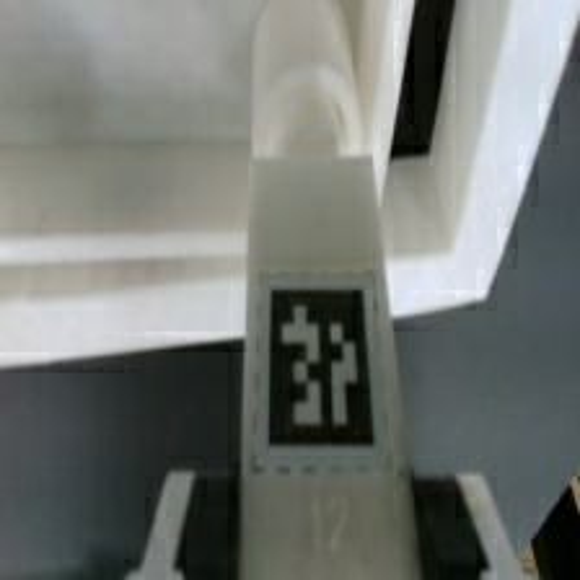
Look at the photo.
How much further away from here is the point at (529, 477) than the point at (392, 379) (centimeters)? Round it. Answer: 23 cm.
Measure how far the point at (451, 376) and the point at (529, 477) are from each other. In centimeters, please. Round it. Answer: 12 cm.
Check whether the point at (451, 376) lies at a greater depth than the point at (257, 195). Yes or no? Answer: Yes.
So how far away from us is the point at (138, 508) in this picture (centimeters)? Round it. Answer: 28 cm.
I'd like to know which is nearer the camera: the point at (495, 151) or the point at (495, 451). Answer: The point at (495, 151).
